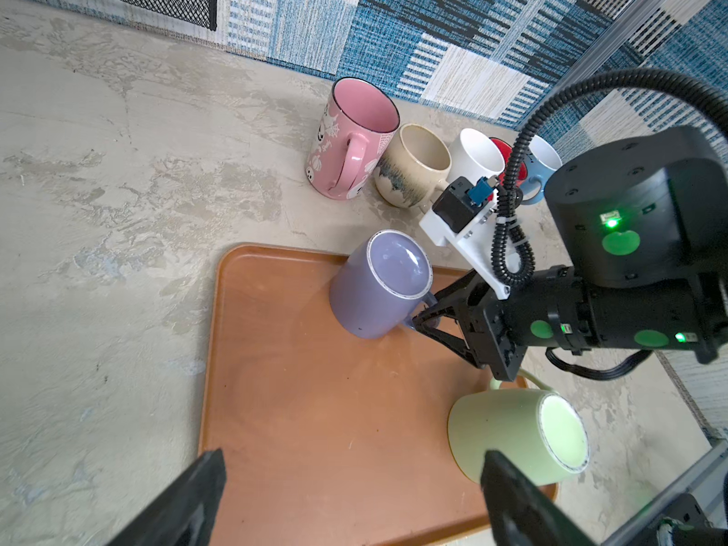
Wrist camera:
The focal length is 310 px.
The green mug at pixel (527, 423) appears at a camera distance of 26 centimetres.
Pointing the fingers straight at the pink mug at pixel (366, 139) calls for a shift of 2 centimetres right and 5 centimetres up.
Moving straight along its axis, the tool tip reaches the level of the orange tray at pixel (326, 408) after 14 centimetres.
Only counting the approach direction, the purple mug at pixel (381, 283) is forward of the fingertip plane by 18 centimetres.
The fingertips would come level with the pink mug at pixel (366, 139) after a forward move of 30 centimetres.
For alignment with the green mug at pixel (527, 423), the direction of travel is right.
To be in line with the purple mug at pixel (381, 283), the fingertips should slide 3 centimetres right.
